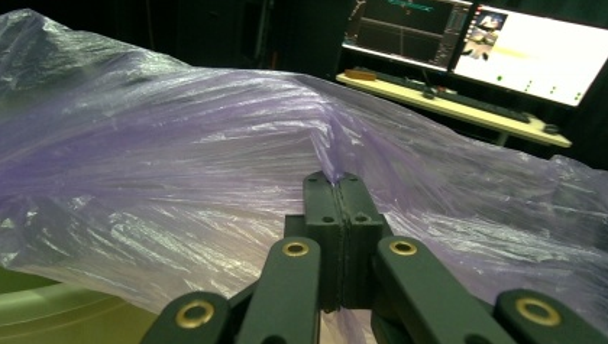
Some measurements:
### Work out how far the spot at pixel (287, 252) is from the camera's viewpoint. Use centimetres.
6.9

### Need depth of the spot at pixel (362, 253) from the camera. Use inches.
3.1

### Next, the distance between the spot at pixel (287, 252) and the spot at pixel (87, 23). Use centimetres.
153.2

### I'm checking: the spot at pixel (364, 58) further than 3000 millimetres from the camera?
no

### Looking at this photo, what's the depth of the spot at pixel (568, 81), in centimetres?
155.3

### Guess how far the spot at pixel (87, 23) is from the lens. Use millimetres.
1208

